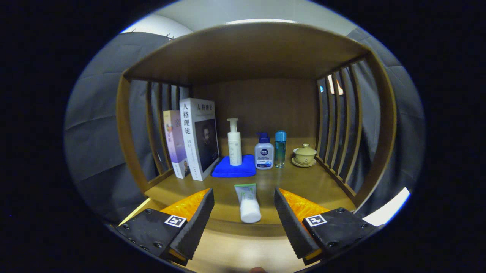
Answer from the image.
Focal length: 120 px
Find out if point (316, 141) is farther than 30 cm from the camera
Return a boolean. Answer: True
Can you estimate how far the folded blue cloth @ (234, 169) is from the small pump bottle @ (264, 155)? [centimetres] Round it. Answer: It comes to 11 cm.
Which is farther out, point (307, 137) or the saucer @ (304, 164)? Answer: Point (307, 137), by depth.
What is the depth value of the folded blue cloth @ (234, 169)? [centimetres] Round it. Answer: It's roughly 37 cm from the lens.
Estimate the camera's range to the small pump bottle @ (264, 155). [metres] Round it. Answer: The camera is 0.39 m from the small pump bottle @ (264, 155).
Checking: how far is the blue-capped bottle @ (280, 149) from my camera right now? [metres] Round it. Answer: About 0.40 m.
